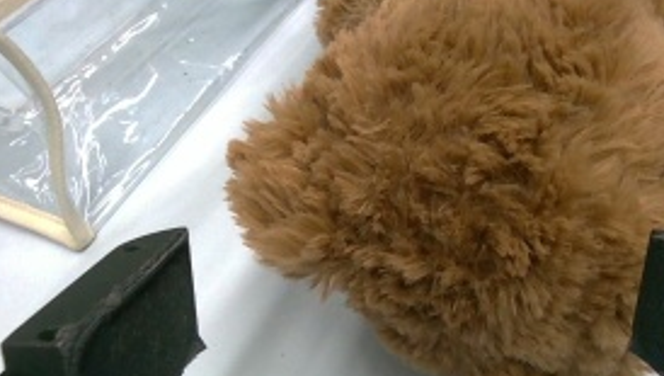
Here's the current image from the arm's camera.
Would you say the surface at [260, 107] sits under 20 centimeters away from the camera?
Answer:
No
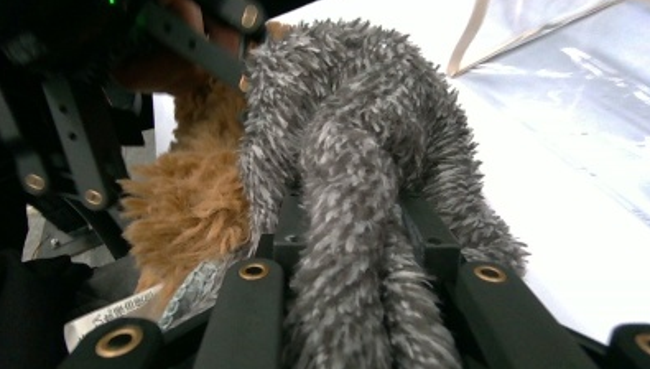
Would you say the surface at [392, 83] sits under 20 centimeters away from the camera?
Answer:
Yes
